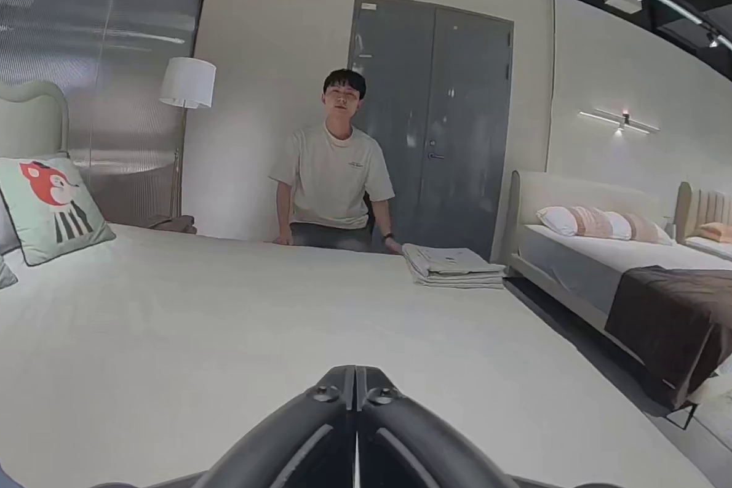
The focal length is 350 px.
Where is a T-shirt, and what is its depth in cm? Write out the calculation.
Position in the image: (330, 175)
Endpoints: (307, 128), (359, 228)
Span in the image = sqrt((359 - 307)^2 + (228 - 128)^2) = 113 px
Physical span ≈ 50.7 cm
Depth = focal length * physical span / span in the image = 350 * 50.7 / 113 = 157.0 cm
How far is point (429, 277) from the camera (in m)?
1.034
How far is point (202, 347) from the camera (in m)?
0.560
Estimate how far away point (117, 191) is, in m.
1.880
